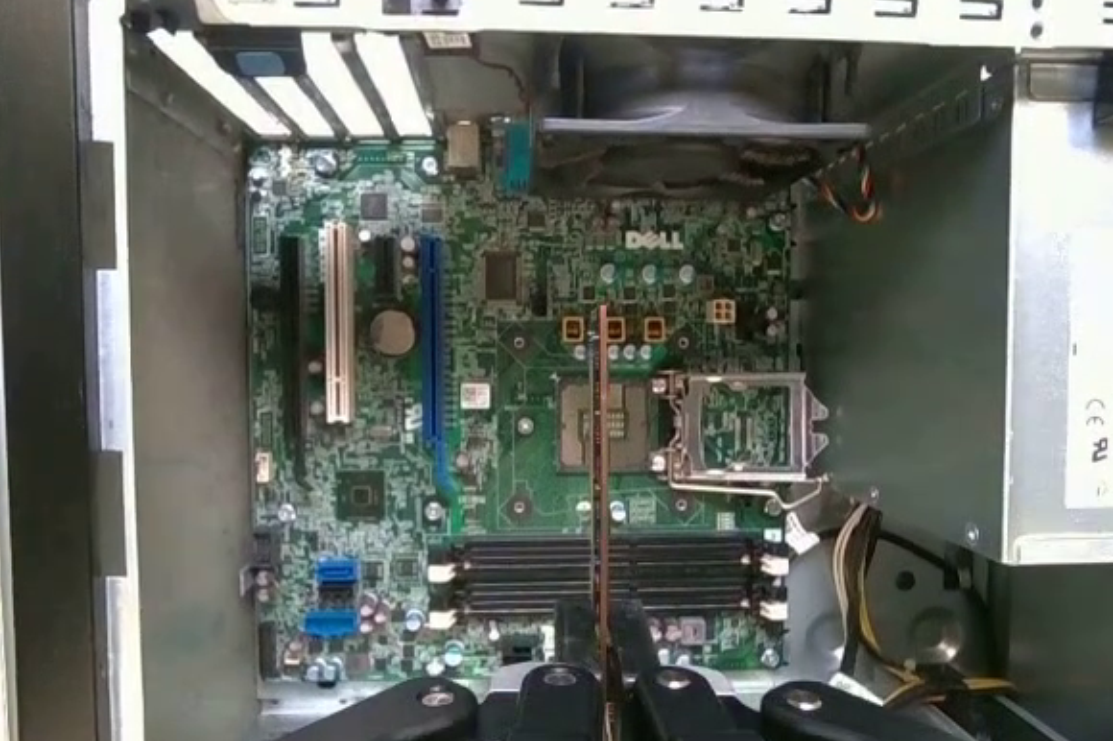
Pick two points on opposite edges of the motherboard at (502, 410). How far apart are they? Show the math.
Actual size ≈ 24.3 cm
Edge pixels: (252, 410), (801, 410)
Apparent size = 801 − 252 = 549 px
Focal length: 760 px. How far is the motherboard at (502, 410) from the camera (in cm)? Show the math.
Distance from the camera = focal length × actual size / apparent size = 760 × 24.3 / 549 = 33.6 cm
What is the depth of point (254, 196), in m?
0.332
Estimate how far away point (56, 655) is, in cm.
18.7
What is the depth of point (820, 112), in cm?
20.8
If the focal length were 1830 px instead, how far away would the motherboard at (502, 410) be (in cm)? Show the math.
Distance from the camera = focal length × actual size / apparent size = 1830 × 24.3 / 549 = 81.0 cm
